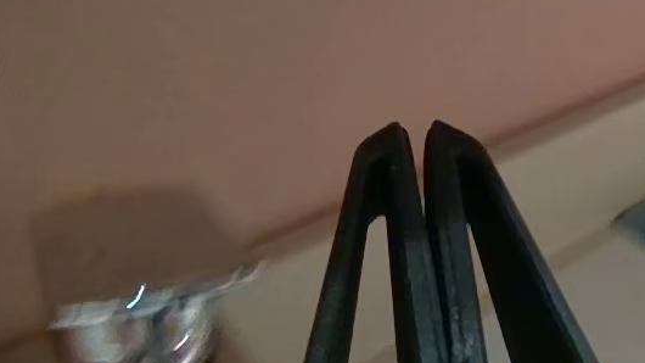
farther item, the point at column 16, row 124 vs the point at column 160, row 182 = the point at column 160, row 182
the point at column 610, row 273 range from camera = 41 cm
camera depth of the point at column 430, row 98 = 32 cm
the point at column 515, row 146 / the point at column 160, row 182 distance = 18 cm
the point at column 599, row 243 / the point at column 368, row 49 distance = 21 cm
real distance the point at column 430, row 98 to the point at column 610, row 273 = 16 cm
